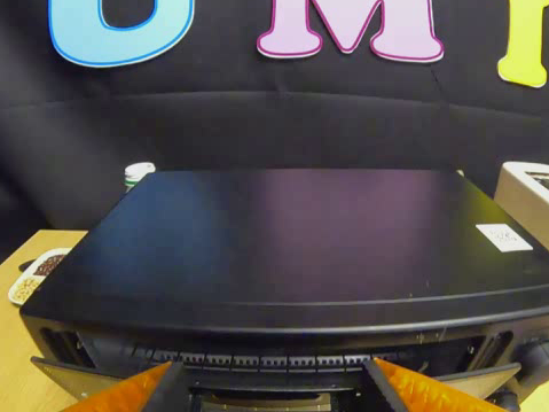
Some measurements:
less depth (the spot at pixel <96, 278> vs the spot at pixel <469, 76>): the spot at pixel <96, 278>
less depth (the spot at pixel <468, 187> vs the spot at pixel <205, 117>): the spot at pixel <468, 187>
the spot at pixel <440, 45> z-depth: 0.641 m
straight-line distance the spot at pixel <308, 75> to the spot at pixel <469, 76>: 0.347 m
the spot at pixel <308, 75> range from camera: 0.657 m
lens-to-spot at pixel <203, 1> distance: 0.580 m
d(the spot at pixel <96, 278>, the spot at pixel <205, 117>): 0.539 m
